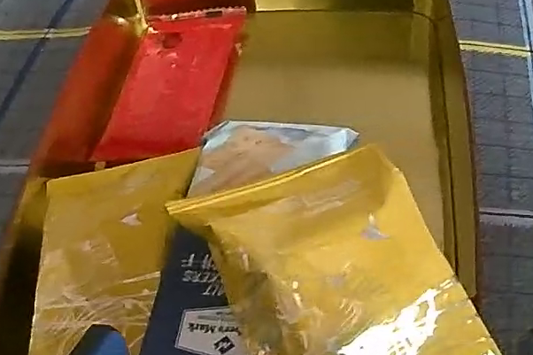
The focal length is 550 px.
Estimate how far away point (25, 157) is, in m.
0.271
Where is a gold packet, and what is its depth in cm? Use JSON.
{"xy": [371, 350], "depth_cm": 13.2}
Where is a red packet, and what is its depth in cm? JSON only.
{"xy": [170, 95], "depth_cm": 26.8}
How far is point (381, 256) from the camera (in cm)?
14.8
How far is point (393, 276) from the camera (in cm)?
14.5
